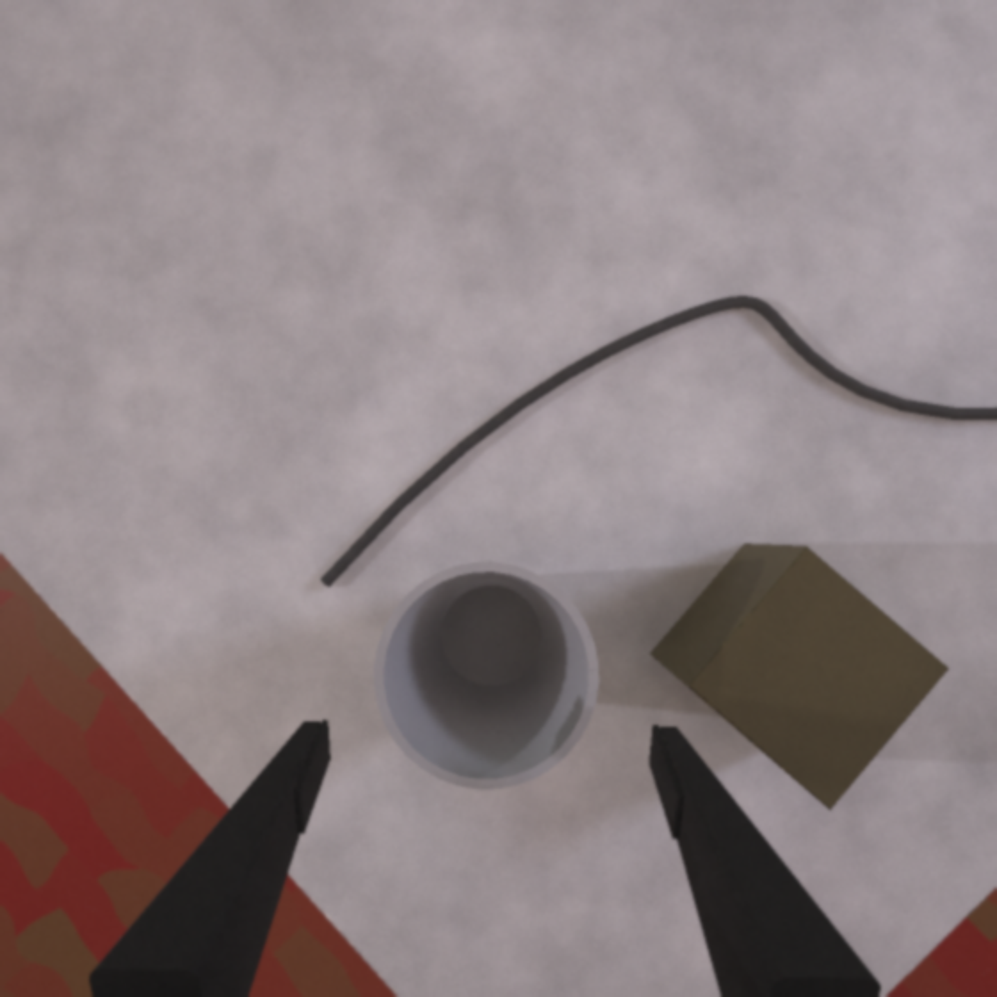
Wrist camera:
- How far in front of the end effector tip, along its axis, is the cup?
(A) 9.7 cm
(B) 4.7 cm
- (A)
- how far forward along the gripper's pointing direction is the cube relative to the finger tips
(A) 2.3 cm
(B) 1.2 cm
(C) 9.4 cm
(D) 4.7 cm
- (D)
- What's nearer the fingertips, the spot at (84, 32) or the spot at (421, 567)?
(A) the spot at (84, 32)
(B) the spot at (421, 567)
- (B)
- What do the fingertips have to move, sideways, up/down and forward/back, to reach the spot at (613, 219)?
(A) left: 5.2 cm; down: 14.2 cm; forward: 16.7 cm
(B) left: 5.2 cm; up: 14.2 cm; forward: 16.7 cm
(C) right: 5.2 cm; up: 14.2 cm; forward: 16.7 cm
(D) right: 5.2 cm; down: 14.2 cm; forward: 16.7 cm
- (C)
